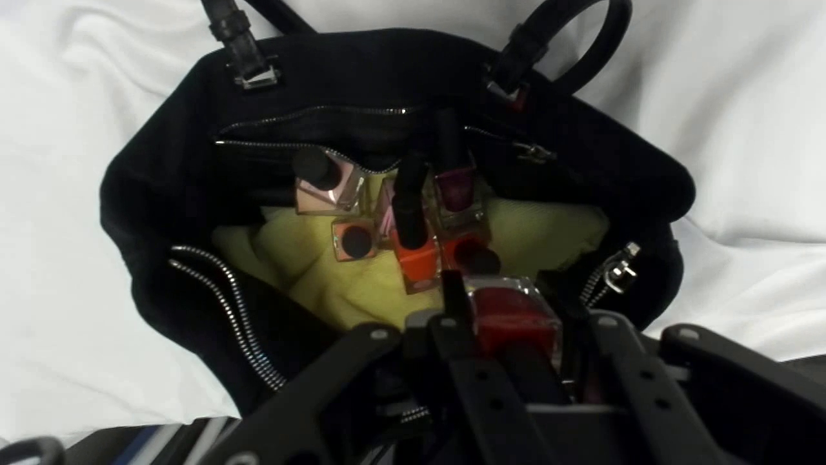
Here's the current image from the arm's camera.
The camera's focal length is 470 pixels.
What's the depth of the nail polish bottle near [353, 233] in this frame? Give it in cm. Somewhere near 28.9 cm.
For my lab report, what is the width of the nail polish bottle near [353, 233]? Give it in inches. That'd be about 1.0 in.
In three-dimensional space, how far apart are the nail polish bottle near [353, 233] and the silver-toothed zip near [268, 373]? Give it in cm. Just about 9.7 cm.
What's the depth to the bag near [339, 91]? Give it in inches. Estimated at 10.1 in.
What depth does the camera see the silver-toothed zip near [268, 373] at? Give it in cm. 22.8 cm, roughly.
